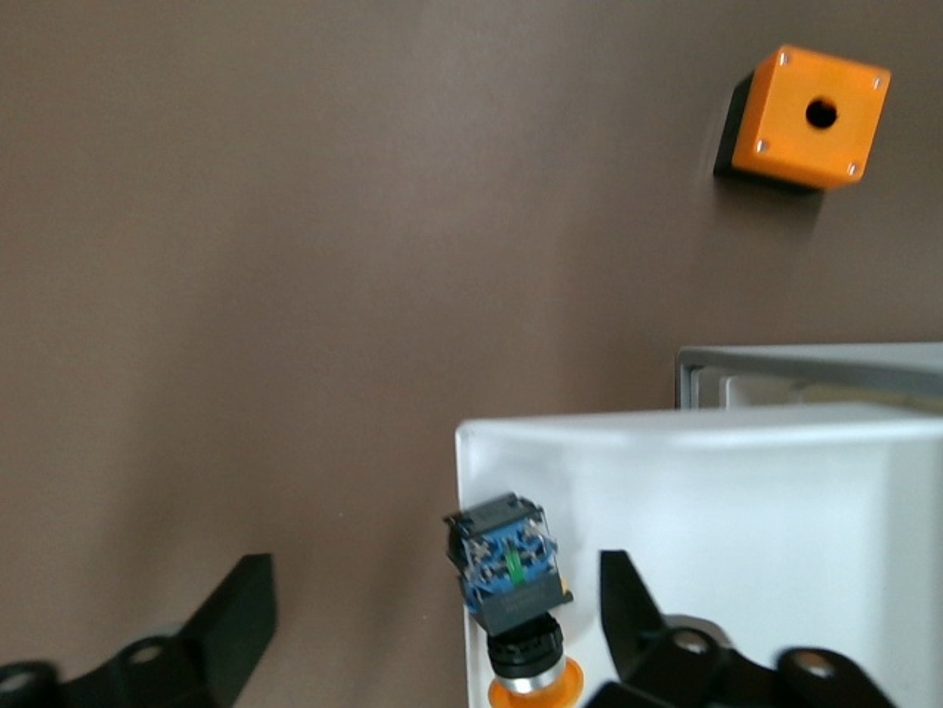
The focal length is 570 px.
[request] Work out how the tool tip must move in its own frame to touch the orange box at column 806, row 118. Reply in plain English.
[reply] Go 23.9 centimeters to the right, 19.5 centimeters up and 24.3 centimeters forward.
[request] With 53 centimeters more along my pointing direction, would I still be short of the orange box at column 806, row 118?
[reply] Nope.
